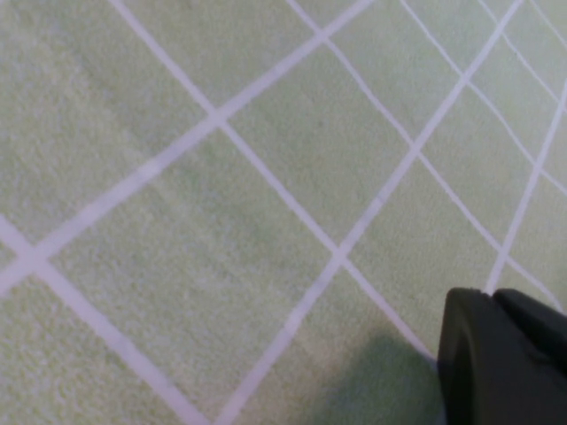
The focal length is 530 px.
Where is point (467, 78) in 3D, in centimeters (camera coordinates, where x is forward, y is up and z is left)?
(17.6, 4.6, -6.1)

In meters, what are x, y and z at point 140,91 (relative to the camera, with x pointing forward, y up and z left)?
(0.102, 0.024, 0.027)

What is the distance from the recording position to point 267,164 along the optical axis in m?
0.11

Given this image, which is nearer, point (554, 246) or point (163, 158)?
point (163, 158)

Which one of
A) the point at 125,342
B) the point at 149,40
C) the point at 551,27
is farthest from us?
the point at 551,27

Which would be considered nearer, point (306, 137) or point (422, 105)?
point (306, 137)

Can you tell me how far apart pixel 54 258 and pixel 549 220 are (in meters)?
0.15

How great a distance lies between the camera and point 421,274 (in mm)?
128

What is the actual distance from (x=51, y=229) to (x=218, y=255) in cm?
2.9

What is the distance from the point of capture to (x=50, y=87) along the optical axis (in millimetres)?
92

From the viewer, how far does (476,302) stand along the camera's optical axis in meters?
0.10

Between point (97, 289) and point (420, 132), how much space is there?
0.330ft

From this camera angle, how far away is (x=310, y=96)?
12.9 cm

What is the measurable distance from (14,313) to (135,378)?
0.02 metres

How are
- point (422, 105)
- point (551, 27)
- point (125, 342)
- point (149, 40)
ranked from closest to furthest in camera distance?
1. point (125, 342)
2. point (149, 40)
3. point (422, 105)
4. point (551, 27)

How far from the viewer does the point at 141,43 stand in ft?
0.35

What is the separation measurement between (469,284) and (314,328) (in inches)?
2.10

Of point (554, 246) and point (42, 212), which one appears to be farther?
point (554, 246)

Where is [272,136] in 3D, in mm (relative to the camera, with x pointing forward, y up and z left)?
(117, 18, 2)

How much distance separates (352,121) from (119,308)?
0.08 m

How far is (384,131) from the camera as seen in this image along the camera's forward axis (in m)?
0.14

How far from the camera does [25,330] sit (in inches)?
3.01

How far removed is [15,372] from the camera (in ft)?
0.24
